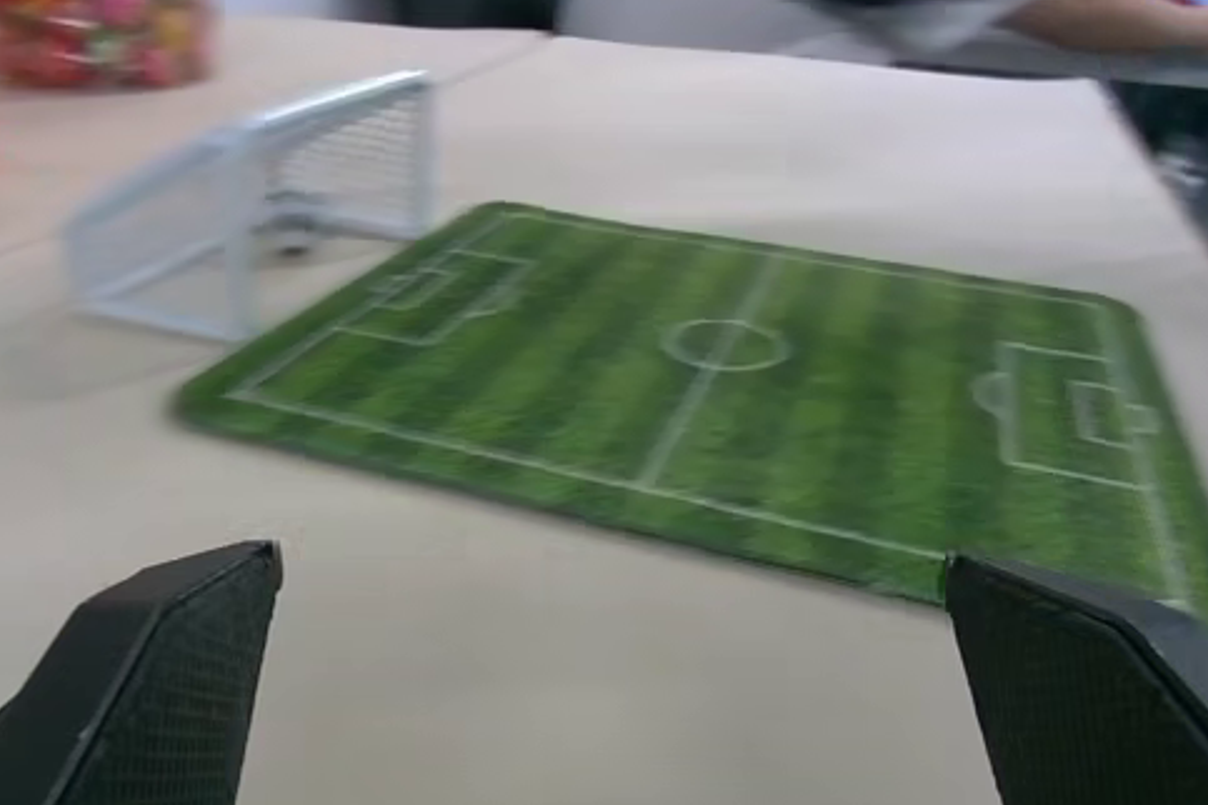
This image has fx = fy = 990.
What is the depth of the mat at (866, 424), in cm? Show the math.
Physical size ~ 23.4 cm
Edge pixels: (277, 328), (1204, 480)
Apparent size = sqrt((1204 - 277)**2 + (480 - 328)**2) = 939 px
Depth = focal length * physical size / apparent size = 990 * 23.4 / 939 = 24.7 cm
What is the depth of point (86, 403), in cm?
23.9
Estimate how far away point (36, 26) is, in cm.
52.9
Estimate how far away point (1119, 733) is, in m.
0.071
